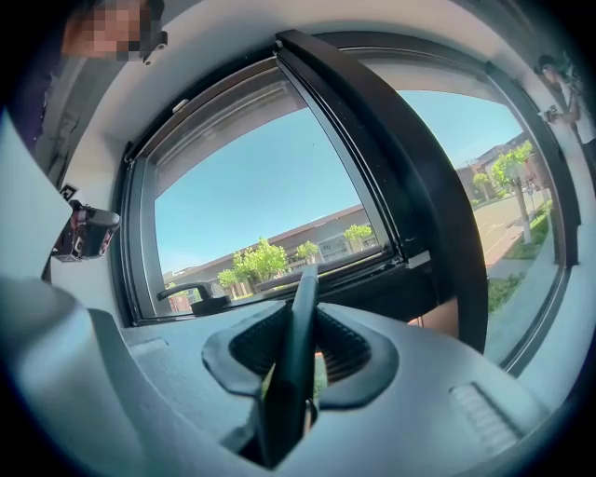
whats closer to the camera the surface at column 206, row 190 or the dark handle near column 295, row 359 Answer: The dark handle near column 295, row 359
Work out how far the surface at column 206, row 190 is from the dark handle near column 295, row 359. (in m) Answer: 0.496 m
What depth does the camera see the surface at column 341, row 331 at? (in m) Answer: 0.074 m
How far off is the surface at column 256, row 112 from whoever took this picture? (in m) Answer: 0.373 m
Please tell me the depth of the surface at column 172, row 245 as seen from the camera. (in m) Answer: 0.424 m
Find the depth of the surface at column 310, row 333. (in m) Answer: 0.094 m
